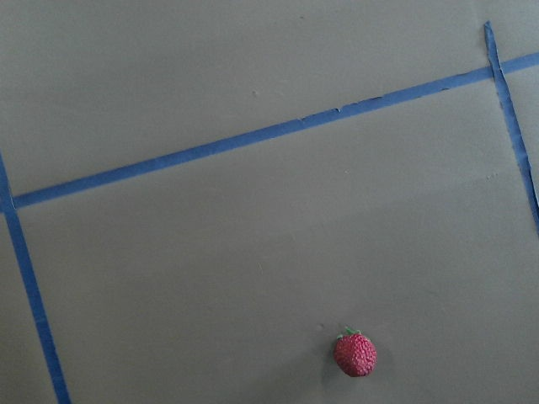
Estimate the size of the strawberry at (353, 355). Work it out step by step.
Physical size: about 3.0 cm
Endpoints: (341, 369), (368, 339)
Apparent size = sqrt((368 - 341)^2 + (369 - 339)^2) = 40 px
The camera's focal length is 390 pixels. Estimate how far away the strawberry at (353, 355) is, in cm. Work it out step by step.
Depth = focal length * physical size / apparent size = 390 * 3.0 / 40 = 29.2 cm
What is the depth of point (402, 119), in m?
0.315
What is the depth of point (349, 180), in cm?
31.2
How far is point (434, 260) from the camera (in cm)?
31.4
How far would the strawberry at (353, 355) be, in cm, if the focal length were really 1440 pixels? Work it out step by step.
Depth = focal length * physical size / apparent size = 1440 * 3.0 / 40 = 108.0 cm
